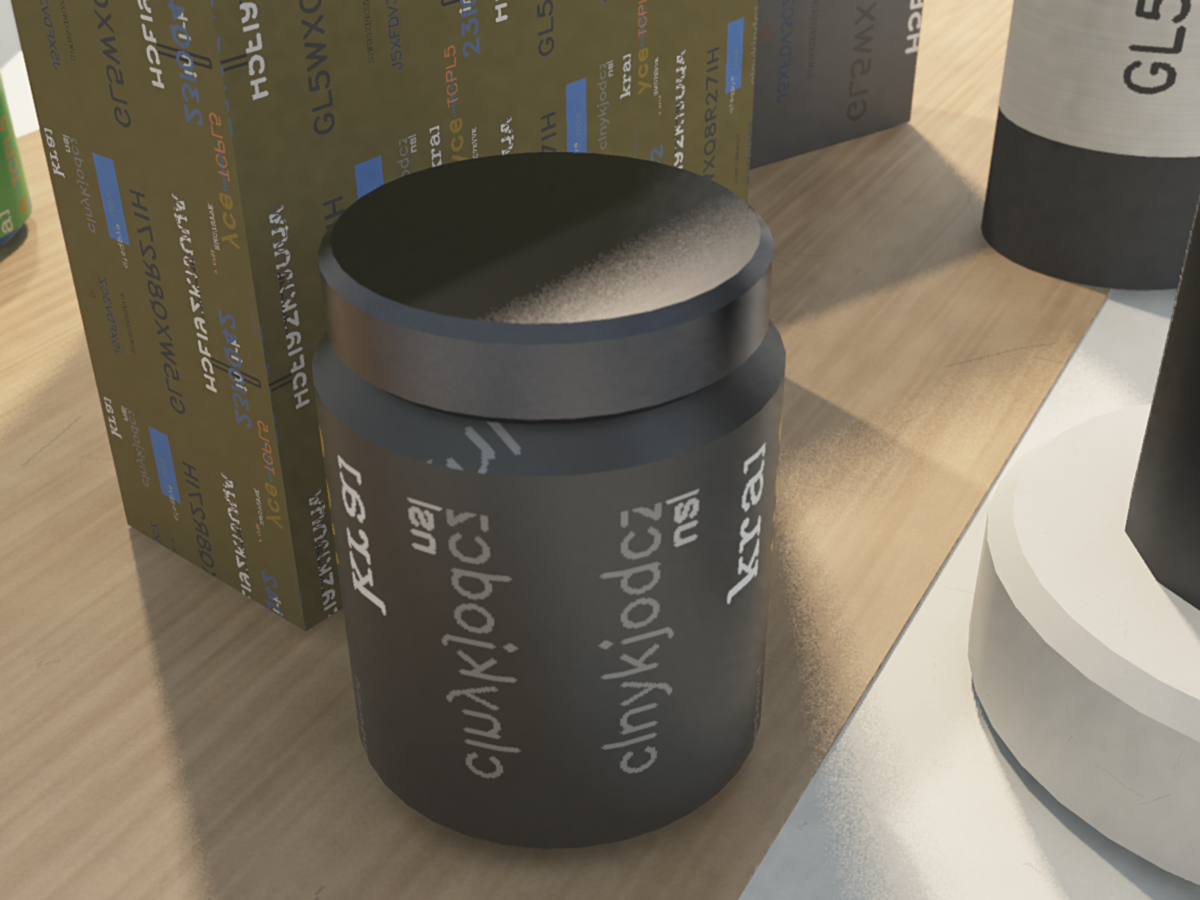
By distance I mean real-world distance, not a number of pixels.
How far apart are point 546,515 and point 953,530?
14.4 centimetres

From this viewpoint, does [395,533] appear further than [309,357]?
No

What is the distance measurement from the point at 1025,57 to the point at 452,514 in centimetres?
27.7

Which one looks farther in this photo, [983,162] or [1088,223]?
[983,162]

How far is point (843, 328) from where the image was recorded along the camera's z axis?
1.274 ft

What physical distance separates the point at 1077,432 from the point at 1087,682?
2.73 inches

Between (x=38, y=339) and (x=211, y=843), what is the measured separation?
201 mm

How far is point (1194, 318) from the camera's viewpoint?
0.219m

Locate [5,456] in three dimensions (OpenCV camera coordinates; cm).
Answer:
(-14.1, 0.2, 33.5)

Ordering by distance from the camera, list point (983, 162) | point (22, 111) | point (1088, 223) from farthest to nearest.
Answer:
point (22, 111) → point (983, 162) → point (1088, 223)

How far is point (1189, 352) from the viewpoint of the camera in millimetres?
221

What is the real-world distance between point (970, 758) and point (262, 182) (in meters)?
0.157

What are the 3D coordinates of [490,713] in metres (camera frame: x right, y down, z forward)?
(-0.016, 0.039, 0.210)

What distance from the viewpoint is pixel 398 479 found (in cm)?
19.4

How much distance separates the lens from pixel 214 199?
23.5 cm

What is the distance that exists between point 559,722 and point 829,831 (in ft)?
0.185

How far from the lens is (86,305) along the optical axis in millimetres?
279

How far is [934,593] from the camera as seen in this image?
0.952 ft

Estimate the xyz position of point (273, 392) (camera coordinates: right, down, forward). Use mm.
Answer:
(-58, -10, 250)

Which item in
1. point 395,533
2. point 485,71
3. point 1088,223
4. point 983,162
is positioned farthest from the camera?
point 983,162

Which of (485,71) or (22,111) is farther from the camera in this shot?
(22,111)

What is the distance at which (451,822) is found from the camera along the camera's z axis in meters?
0.226

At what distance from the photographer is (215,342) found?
10.01 inches
